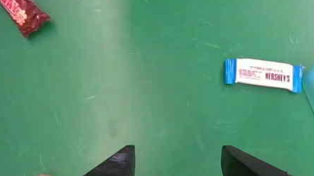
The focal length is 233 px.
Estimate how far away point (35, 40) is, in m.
0.288
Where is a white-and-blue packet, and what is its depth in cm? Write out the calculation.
Pixel: (264, 72)
Opposite edges: (223, 69), (301, 79)
Size in the image = sqrt((301 - 223)**2 + (79 - 69)**2) = 79 px
True size ~ 9.6 cm
Distance from the camera = focal length * true size / size in the image = 233 * 9.6 / 79 = 28.3 cm
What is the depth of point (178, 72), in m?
0.287
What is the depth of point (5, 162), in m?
0.261
